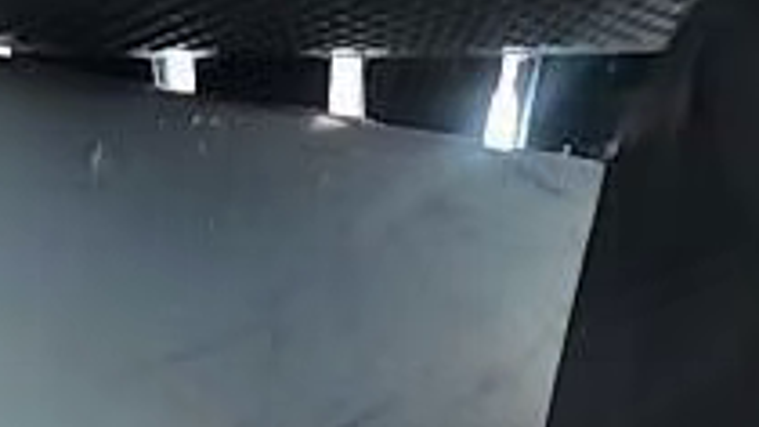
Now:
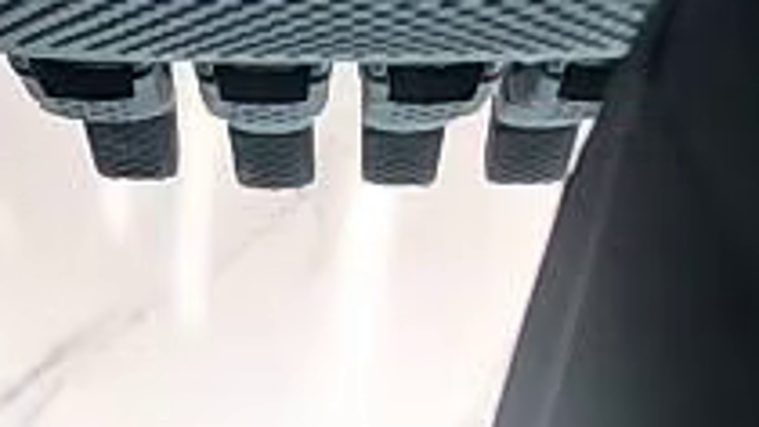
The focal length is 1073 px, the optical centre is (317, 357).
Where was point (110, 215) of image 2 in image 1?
out of view
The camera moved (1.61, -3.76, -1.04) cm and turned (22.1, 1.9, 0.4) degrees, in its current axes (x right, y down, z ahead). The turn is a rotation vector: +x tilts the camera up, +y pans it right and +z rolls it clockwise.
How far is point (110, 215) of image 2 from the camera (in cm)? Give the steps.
In image 1: out of view, so can't triangulate
Depth ≈ 100.5 cm
